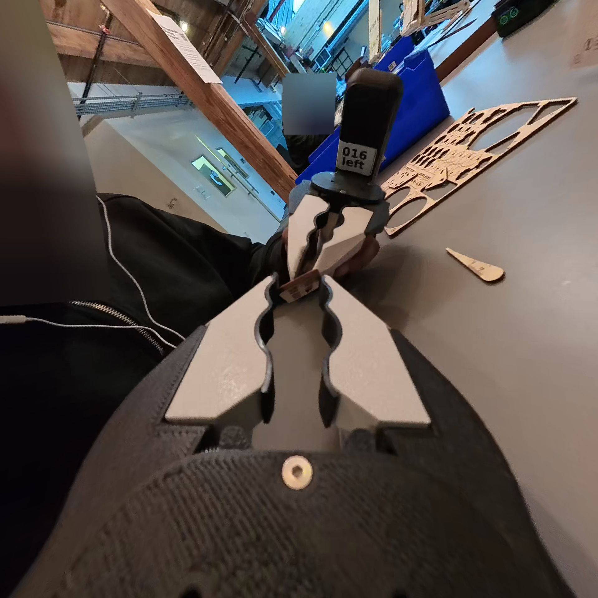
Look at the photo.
farther object (the surface at (x=481, y=360) | the surface at (x=555, y=201)):
the surface at (x=555, y=201)
point-to-point distance the surface at (x=140, y=326)–the surface at (x=481, y=360):
28.1 cm
the surface at (x=140, y=326) distance from viewpoint:
24.9 cm
farther item, the surface at (x=525, y=286) vs the surface at (x=460, y=539):
the surface at (x=525, y=286)
lens-to-surface at (x=569, y=130) distance:
20.5 cm
est. distance the surface at (x=555, y=201) to the surface at (x=48, y=322):
39.2 cm
the surface at (x=48, y=322) z distance from camera:
20.6 cm
real distance the surface at (x=569, y=130) to the surface at (x=460, y=539):
31.0 cm
